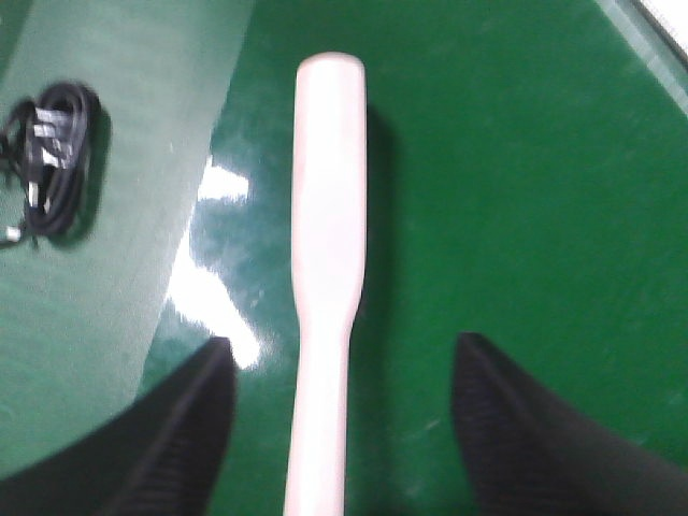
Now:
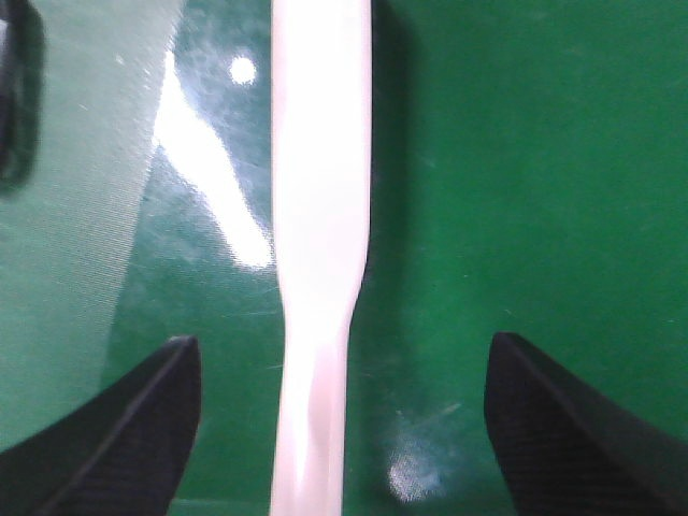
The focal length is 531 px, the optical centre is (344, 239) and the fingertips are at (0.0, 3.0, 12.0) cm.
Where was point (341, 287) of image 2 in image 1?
[343, 290]
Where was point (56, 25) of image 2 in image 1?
[121, 120]
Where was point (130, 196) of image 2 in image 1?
[169, 250]
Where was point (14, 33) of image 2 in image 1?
[89, 125]
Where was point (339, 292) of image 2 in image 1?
[342, 294]
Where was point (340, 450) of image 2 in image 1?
[342, 447]
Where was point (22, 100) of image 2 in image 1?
[88, 175]
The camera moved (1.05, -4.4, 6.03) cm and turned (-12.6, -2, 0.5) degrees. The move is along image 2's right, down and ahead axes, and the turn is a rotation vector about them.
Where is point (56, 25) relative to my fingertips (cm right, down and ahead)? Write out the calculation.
Match in image 1: (121, 120)
Lens distortion: small
Without the rotation = (121, 120) rotated by (12.6, 2, -0.5) degrees = (125, -6)
Shift in x = 125 - 56 = 69 px
Pixels from centre = 125 - 344 = -219 px
Depth = (focal length * move right - pixels from centre * move ahead) / shift = (531 * 1.05 - (-219) * 6.03) / 69 = (557.55 - (-1320.57)) / 69 = 1878.12 / 69 = 27.2 cm
Right of the camera: about -14.6 cm
Down from the camera: about -10.9 cm
From the fingertips = (right, down, depth) - fingertips = (-14.6, -10.9, 27.2) - (0.0, 3.0, 12.0) = (-14.6, -13.9, 15.2) cm
Would closing now pinch that exact spot? no
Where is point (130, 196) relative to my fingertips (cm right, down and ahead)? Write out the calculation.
Match in image 1: (169, 250)
Lens distortion: small
Without the rotation = (169, 250) rotated by (12.6, 2, -0.5) degrees = (186, 134)
Shift in y = 134 - 196 = -62 px
Pixels from centre = 134 - 239 = -105 px
Depth = (focal length * move down - pixels from centre * move ahead) / shift = (531 * (-4.4) - (-105) * 6.03) / (-62) = (-2336.4 - (-633.15)) / (-62) = -1703.25 / (-62) = 27.5 cm
Right of the camera = (x - centre x) * depth / focal length = (130 - 344) * 27.5 / 531 = -11.1 cm
Down from the camera = (y - centre y) * depth / focal length = (196 - 239) * 27.5 / 531 = -2.2 cm
From the fingertips = (right, down, depth) - fingertips = (-11.1, -2.2, 27.5) - (0.0, 3.0, 12.0) = (-11.1, -5.2, 15.5) cm
Would closing now pinch that exact spot? no
